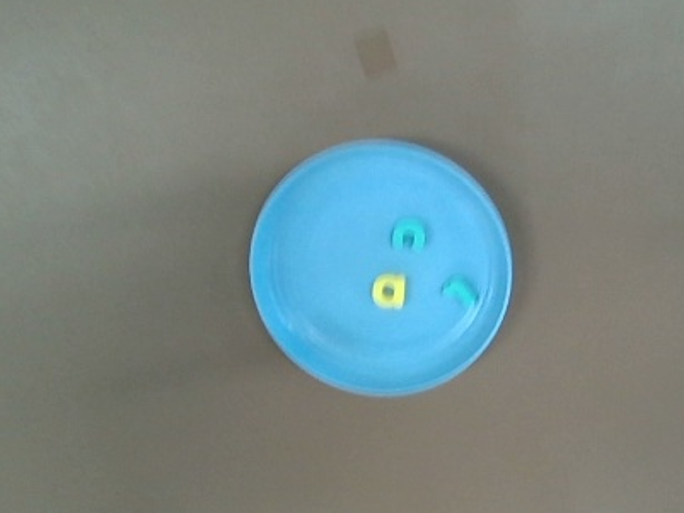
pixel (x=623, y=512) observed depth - 55 cm.
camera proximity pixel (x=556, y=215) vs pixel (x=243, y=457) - Pixel (x=556, y=215).
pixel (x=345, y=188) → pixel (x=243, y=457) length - 26 cm.
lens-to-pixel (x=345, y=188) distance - 50 cm.
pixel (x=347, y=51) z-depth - 48 cm.
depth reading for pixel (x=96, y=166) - 53 cm.
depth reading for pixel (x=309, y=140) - 50 cm.
